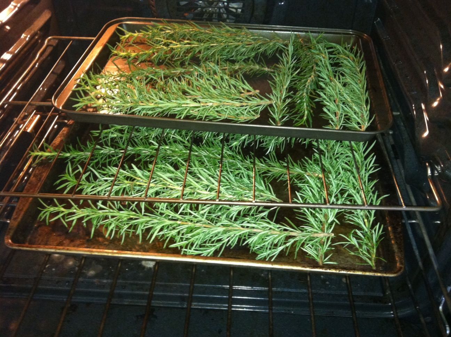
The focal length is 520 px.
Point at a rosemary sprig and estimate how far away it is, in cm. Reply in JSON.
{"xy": [183, 227], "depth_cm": 60.1}
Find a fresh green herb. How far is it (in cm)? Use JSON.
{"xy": [174, 96], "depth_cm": 61.8}
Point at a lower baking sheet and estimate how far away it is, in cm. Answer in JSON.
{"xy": [138, 249], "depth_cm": 61.2}
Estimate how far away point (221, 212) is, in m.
0.62
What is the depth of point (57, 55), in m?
0.79
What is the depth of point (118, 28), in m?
0.75
